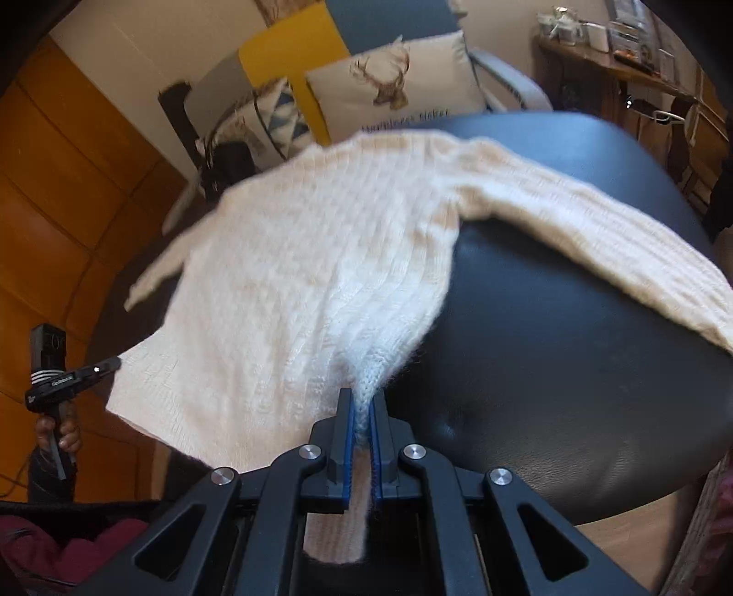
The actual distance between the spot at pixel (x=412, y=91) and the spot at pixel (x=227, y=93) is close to 66.5 cm.
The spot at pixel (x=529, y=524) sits 5.0 cm from the camera.
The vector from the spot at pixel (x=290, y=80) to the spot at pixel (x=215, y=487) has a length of 97.6 cm.
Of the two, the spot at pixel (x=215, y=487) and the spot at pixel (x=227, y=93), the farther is the spot at pixel (x=227, y=93).
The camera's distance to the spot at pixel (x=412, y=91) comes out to 59.0 cm.
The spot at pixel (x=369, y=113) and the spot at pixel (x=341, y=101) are 9.0 cm apart.
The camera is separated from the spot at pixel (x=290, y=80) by 62.2 cm.
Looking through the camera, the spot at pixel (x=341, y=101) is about 63.8 cm away.
